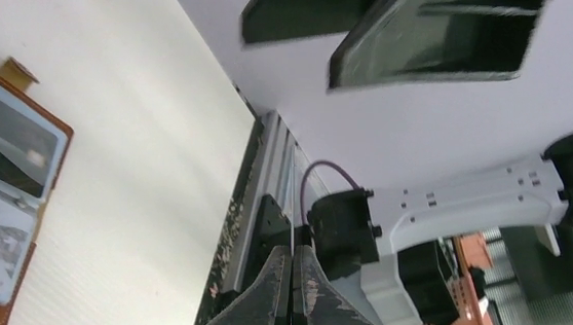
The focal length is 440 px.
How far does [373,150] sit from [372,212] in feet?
1.157

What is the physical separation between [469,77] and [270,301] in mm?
120

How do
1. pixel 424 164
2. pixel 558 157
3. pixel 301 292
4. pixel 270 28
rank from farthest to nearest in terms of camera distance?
pixel 424 164
pixel 558 157
pixel 270 28
pixel 301 292

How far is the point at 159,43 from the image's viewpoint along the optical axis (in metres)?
0.520

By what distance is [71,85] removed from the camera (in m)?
0.372

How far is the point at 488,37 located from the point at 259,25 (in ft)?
0.288

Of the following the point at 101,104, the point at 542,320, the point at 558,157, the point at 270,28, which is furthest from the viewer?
the point at 542,320

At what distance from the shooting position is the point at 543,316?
3.693 metres

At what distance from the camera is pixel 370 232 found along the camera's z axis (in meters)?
0.462

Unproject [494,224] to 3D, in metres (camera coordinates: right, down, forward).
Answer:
(0.216, 0.065, 0.449)

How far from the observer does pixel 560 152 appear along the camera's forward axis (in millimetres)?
446

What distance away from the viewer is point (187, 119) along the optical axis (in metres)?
0.512

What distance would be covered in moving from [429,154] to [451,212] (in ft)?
1.217

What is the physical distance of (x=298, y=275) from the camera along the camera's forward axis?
0.356 ft

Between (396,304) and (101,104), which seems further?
(396,304)

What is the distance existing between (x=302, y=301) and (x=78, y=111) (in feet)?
1.097

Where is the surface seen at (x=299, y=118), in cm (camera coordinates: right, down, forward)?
(2.3, -7.5, 79.2)

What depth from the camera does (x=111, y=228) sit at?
35.3 cm

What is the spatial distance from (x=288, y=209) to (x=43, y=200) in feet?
1.347

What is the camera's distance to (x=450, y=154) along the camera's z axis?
0.798 metres

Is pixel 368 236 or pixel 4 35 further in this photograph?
pixel 368 236

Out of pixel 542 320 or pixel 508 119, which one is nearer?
pixel 508 119

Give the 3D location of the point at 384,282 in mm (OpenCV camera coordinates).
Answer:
(184, 225, 812)
